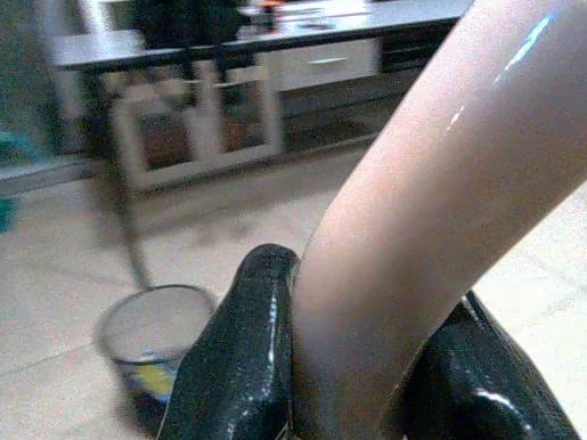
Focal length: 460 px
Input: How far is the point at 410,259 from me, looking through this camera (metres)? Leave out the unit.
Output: 0.058
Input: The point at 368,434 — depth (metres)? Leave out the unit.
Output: 0.070
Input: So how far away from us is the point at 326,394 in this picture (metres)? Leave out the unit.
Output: 0.067
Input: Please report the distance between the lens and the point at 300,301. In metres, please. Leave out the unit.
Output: 0.067
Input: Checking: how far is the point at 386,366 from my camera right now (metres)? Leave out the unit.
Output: 0.063
